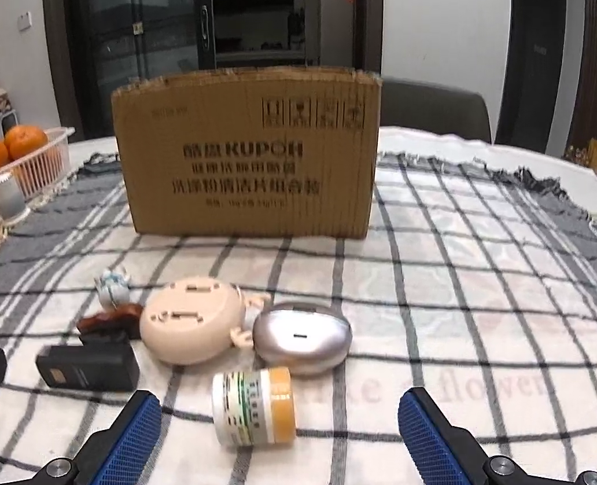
(1) the depth at the worktop at (533,420), in centimetres?
Solution: About 17.5 cm
(2) Work out how far pixel (364,179) is from the camera's viewpoint. Use centimetres.
Solution: About 30.2 cm
(3) Where along the depth axis is pixel (261,401), counting from the camera, in centimetres?
Solution: About 15.4 cm
(4) Give me the range from the camera to pixel (16,286). Use centimetres.
Solution: About 28.1 cm
(5) Measure the straight-line distance from pixel (480,135) to the worktop at (533,420). Use centimetres.
Solution: About 75.2 cm
(6) Based on this photo, what's the distance between pixel (364,179) and pixel (261,401), in centimetres?
Solution: About 21.0 cm
